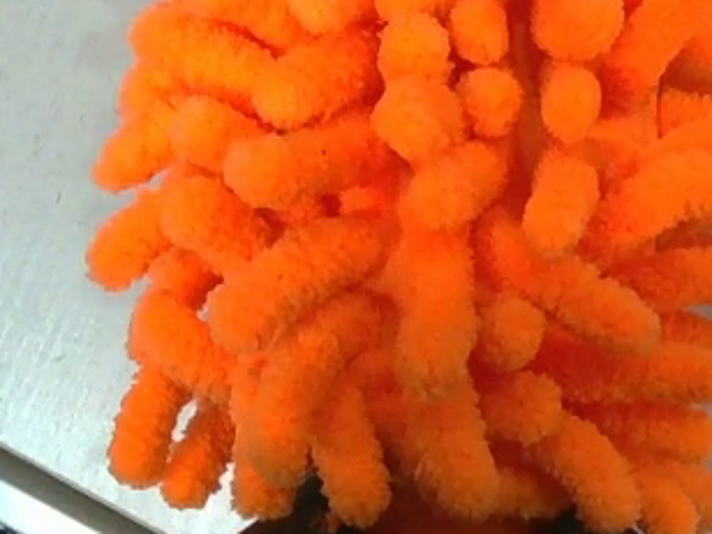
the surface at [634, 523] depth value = 10.0 cm
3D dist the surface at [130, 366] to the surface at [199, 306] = 9.2 cm
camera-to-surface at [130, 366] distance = 20.0 cm
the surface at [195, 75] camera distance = 11.1 cm
